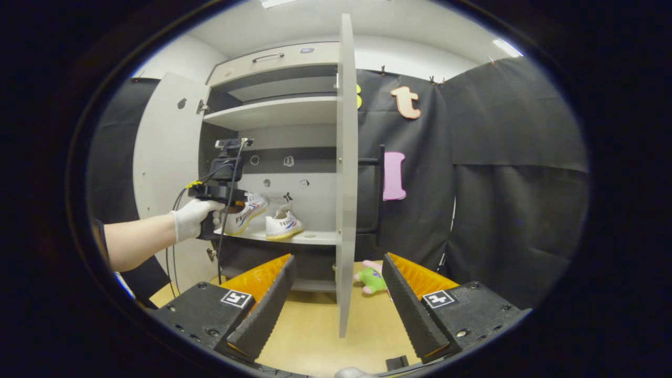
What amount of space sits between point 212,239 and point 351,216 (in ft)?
1.979

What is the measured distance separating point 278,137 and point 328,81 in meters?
0.345

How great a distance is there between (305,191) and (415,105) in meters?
0.917

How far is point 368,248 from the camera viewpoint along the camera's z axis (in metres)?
1.012

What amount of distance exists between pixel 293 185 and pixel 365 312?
25.60 inches

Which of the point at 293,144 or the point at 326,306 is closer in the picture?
the point at 326,306

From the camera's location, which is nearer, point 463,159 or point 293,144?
point 293,144

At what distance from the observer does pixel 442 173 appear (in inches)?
35.96

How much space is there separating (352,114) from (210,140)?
0.595 metres

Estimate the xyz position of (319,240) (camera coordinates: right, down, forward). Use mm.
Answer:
(-50, 157, 467)

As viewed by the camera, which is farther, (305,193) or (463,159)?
(463,159)

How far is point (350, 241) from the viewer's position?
17.4 cm

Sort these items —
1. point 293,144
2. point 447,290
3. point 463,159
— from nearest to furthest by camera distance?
point 447,290, point 293,144, point 463,159

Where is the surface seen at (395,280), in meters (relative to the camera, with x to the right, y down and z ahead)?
(0.043, 0.074, 0.103)

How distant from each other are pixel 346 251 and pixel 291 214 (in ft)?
1.215

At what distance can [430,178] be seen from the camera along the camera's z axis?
3.044 ft

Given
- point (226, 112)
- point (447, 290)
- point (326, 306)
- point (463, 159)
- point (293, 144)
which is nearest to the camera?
point (447, 290)

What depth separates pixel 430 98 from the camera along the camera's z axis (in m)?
0.847

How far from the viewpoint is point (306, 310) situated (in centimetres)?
48.0

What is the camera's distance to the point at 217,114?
1.268ft

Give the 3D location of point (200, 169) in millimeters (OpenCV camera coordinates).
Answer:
(-470, -89, 431)

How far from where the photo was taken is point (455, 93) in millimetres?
697

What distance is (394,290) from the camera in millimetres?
99
